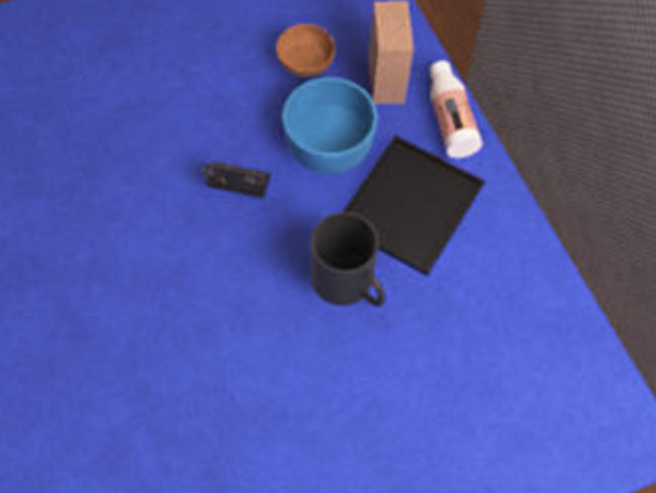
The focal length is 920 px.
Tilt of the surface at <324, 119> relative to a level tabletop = 0°
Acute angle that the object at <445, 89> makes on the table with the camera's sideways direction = 79°
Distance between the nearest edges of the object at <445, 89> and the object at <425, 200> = 0.9cm
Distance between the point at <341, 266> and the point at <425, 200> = 15.8cm
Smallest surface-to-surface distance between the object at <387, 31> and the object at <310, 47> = 5.2cm
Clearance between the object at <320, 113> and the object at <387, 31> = 2.3cm
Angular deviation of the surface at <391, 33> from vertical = 90°
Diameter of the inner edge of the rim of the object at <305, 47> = 8.3cm
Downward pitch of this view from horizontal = 64°
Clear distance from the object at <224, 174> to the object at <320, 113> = 4.0cm
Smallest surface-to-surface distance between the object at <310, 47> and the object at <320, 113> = 3.3cm
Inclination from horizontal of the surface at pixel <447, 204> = 1°
